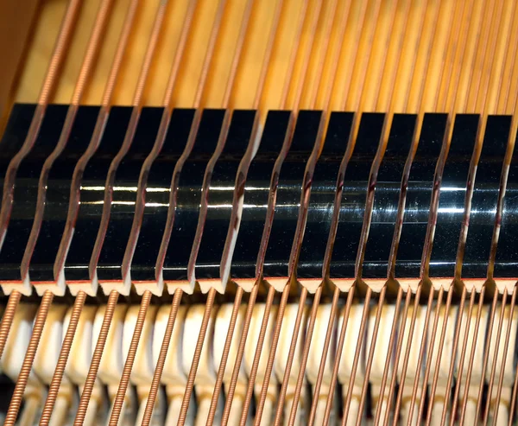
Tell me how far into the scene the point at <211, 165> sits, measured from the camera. Its depth is about 45.1cm.
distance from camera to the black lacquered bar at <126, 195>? Roughly 44.3cm from the viewpoint.
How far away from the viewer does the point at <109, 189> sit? Roughly 44.4cm.
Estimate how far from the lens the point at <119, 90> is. Close to 49.0cm.
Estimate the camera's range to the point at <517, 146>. Maybe 46.4cm.
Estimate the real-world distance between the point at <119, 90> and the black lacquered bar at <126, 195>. Best guess: 6.4cm.
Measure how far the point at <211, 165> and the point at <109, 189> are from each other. I get 3.9cm.
